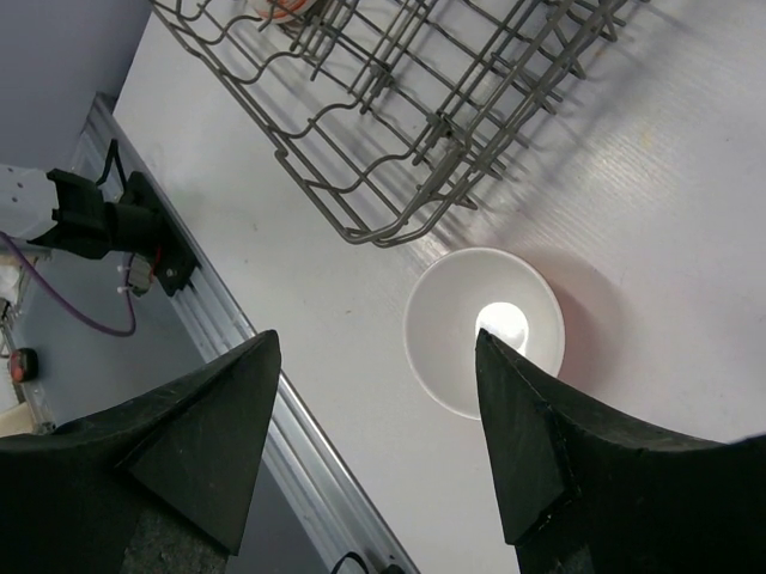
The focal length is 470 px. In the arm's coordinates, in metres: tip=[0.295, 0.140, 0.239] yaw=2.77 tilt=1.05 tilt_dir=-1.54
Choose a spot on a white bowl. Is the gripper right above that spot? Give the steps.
White bowl: pixel (476, 287)
Spot straight below the gripper: (570, 321)
Offset right in the image ~ -0.062 m
Offset up in the image ~ 0.024 m
Image right, in the arm's axes = (cos(yaw), sin(yaw)) = (cos(2.77), sin(2.77)) = (-0.932, 0.363)
Image up, in the arm's axes = (-sin(yaw), cos(yaw)) = (-0.363, -0.932)
Move = offset right * image right + offset up * image up = -0.062 * (-0.932, 0.363) + 0.024 * (-0.363, -0.932) = (0.049, -0.045) m
Goal = tip + move = (0.295, 0.140) + (0.049, -0.045) = (0.344, 0.095) m
Distance to move = sqrt(0.049**2 + (-0.045)**2) = 0.067 m
Lined up (within 0.02 m)? 0.067 >= 0.02, so no
